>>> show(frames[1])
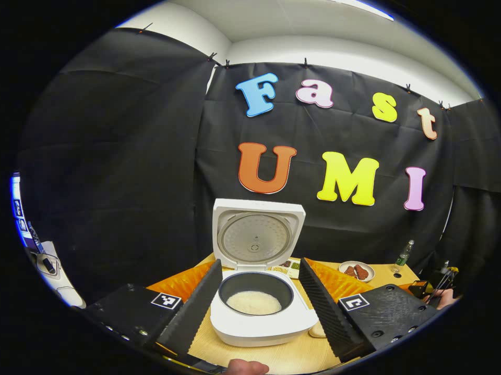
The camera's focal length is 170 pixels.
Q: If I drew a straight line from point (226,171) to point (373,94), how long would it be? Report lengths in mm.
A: 1052
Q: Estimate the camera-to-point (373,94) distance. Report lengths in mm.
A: 649
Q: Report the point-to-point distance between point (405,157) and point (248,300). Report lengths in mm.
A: 1062
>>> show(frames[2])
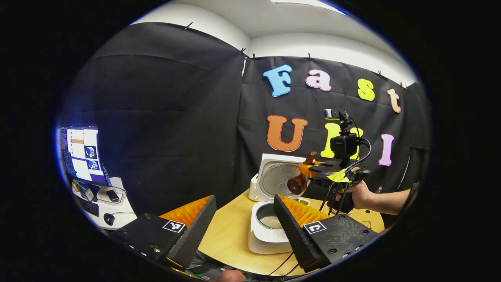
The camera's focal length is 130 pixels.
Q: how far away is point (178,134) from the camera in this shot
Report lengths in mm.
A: 662
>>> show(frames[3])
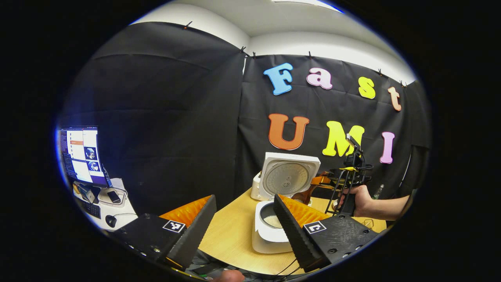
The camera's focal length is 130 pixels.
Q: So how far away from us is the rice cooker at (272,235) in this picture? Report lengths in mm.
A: 273
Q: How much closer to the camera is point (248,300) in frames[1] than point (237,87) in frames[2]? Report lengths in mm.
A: 567
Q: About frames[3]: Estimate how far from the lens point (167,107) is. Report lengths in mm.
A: 565
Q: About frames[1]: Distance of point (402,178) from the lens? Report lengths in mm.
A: 621
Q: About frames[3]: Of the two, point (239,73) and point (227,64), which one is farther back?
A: point (239,73)
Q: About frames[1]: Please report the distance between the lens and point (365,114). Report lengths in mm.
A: 693
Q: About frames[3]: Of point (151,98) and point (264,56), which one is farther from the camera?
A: point (264,56)
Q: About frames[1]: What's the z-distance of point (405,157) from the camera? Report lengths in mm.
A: 603
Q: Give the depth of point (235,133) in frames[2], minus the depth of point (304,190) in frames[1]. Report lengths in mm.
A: 223
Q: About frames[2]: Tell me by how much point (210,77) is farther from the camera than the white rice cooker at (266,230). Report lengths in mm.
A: 447
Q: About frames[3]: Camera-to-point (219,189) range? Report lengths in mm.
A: 953
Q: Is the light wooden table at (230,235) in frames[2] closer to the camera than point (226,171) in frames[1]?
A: yes
